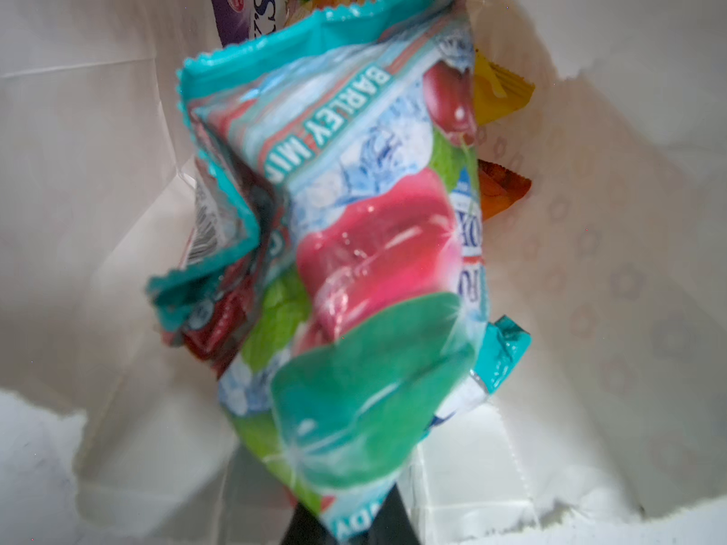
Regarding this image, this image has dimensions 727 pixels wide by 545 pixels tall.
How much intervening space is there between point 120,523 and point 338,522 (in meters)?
0.12

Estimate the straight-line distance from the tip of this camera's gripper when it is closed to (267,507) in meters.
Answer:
0.06

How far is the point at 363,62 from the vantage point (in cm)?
6.5

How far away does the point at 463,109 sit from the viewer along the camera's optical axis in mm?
69

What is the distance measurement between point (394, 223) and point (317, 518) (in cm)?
5.6

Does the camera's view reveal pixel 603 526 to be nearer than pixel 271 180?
No

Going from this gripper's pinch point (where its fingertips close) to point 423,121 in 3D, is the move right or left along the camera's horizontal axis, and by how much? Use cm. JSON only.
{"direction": "right", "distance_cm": 1.8}

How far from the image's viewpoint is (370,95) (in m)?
0.06

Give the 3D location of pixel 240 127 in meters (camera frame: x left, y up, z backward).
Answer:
(0.025, 0.027, -0.059)

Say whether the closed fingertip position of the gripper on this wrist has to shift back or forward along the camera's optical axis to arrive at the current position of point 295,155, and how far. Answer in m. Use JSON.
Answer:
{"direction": "back", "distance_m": 0.039}

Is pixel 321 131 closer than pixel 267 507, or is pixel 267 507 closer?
pixel 321 131

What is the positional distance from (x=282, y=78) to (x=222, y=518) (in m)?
0.15

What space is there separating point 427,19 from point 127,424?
17.9 centimetres

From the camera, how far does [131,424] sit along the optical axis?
5.21 inches

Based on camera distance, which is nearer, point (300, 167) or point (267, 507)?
point (300, 167)

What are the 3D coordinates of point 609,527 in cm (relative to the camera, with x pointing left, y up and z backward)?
(-10.7, -10.5, -14.3)

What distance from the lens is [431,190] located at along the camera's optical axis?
61mm

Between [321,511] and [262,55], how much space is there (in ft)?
0.28

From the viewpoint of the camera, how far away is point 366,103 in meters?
0.06

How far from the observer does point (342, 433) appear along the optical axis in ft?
0.18

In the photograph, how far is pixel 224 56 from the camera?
6.1cm

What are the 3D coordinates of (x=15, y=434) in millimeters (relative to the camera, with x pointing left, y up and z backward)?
(150, -65, -124)

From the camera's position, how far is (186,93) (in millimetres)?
61

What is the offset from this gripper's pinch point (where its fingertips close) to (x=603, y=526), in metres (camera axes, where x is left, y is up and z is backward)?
(-0.111, -0.055, -0.048)

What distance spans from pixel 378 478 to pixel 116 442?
0.444ft
